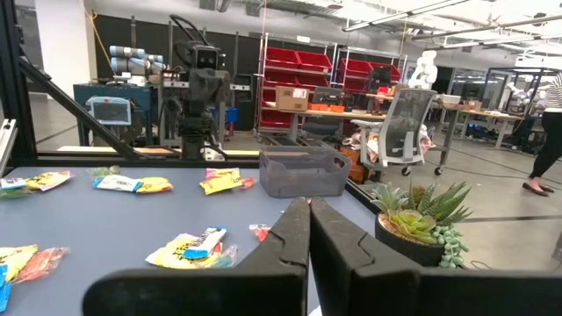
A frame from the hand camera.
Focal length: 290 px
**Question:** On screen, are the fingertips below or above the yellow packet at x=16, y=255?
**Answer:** Above

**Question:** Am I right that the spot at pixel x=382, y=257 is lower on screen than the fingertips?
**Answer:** Yes

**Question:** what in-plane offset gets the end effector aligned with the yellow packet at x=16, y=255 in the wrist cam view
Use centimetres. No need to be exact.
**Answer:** Left: 33 cm and down: 17 cm

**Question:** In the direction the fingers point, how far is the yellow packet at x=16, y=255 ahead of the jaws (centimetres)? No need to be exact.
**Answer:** 18 cm

